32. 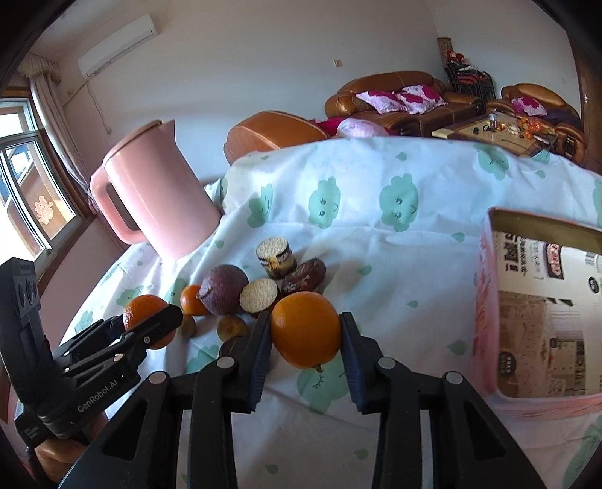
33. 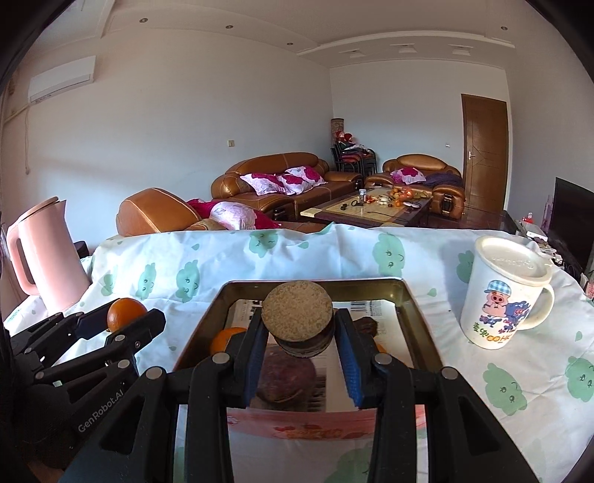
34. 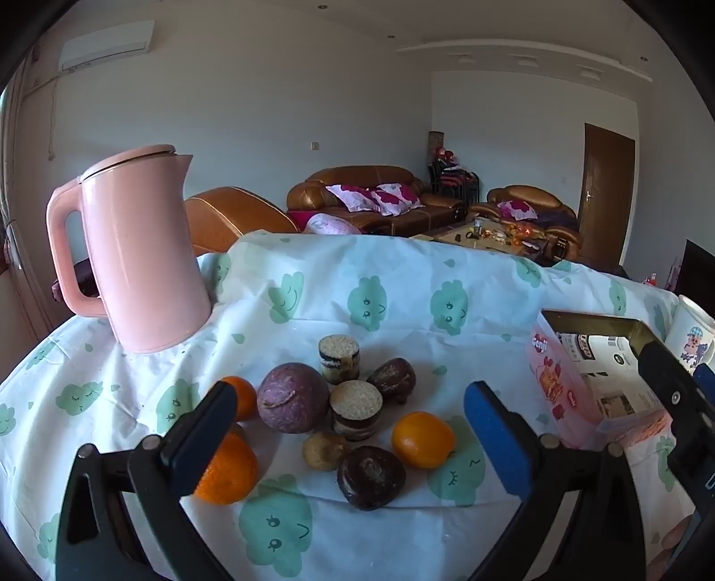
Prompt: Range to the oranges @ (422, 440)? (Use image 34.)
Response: Relative to the camera, the oranges @ (422, 440) sits at a depth of 0.141 m.

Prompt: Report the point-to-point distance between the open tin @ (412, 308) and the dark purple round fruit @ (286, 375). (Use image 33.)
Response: Taking depth into account, the open tin @ (412, 308) and the dark purple round fruit @ (286, 375) are 0.134 m apart.

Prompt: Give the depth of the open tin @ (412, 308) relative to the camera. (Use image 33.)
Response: The range from the camera to the open tin @ (412, 308) is 0.196 m.

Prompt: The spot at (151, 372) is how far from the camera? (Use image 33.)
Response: The distance from the camera to the spot at (151, 372) is 0.060 m.

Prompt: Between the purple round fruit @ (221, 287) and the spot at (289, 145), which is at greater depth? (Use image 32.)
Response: Of the purple round fruit @ (221, 287) and the spot at (289, 145), the one sitting further away is the spot at (289, 145).

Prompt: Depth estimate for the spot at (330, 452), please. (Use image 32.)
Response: Seen from the camera, the spot at (330, 452) lies at a depth of 0.102 m.

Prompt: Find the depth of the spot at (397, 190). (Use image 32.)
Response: Along the camera's viewing axis, the spot at (397, 190) is 0.226 m out.

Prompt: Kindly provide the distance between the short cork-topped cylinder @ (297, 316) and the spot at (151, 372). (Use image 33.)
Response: As the crow flies, the short cork-topped cylinder @ (297, 316) to the spot at (151, 372) is 0.068 m.

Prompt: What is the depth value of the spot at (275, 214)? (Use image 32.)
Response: The distance from the camera to the spot at (275, 214) is 0.306 m.

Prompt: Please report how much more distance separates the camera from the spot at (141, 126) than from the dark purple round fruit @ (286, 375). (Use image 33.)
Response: Behind the dark purple round fruit @ (286, 375), at a greater camera distance, sits the spot at (141, 126), by 1.516 m.

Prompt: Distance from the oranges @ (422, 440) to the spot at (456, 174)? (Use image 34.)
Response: A straight line from the spot at (456, 174) to the oranges @ (422, 440) would be 4.222 m long.

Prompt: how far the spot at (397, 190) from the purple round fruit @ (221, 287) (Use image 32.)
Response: The segment joining the spot at (397, 190) and the purple round fruit @ (221, 287) has a length of 0.200 m.

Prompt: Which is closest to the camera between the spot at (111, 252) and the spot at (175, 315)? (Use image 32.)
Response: The spot at (111, 252) and the spot at (175, 315) differ in depth, and the closer of them is the spot at (175, 315).

